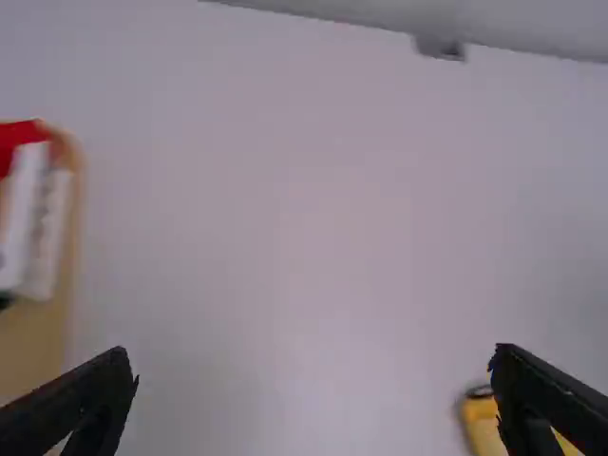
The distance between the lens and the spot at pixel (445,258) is 33.6 cm.
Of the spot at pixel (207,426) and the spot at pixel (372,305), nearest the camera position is the spot at pixel (207,426).
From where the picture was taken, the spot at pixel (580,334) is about 34.5 cm away.
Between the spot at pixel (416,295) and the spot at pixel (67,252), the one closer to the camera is the spot at pixel (67,252).
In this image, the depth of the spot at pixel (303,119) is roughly 35.0 cm.
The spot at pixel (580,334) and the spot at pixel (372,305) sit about 21.0 cm from each other.
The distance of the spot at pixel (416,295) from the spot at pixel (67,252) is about 26.9 cm.
